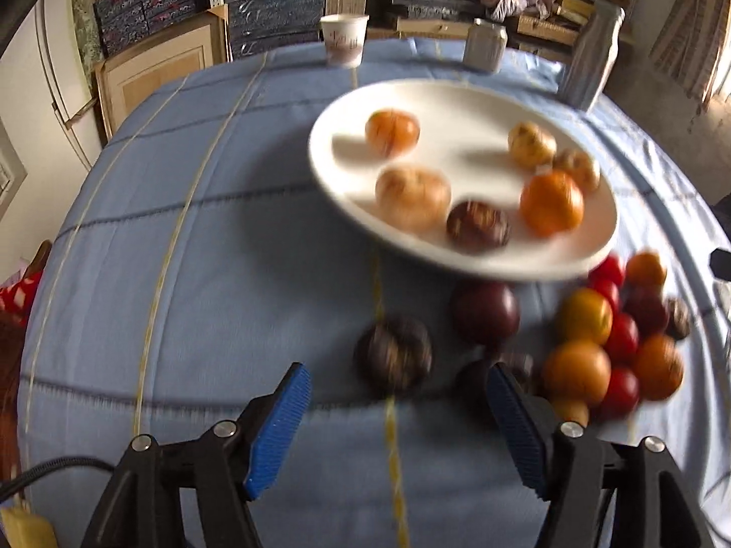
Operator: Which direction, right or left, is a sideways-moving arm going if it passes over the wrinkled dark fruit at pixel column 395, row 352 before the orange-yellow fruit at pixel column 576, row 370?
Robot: right
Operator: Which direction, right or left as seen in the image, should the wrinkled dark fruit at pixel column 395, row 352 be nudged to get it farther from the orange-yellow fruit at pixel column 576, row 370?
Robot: left
